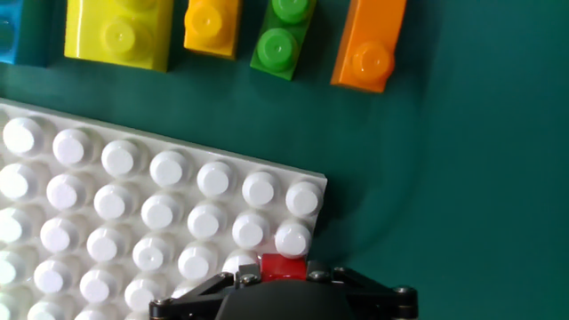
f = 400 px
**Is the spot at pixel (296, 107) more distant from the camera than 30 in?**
No.

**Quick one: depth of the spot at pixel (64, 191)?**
That's 11 in.

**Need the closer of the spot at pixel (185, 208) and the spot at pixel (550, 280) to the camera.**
Closer: the spot at pixel (185, 208)

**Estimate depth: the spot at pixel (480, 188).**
I'd say 13 in.

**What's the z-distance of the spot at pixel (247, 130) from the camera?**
It's roughly 12 in from the lens.

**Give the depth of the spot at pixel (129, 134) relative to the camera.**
It's roughly 11 in from the lens.

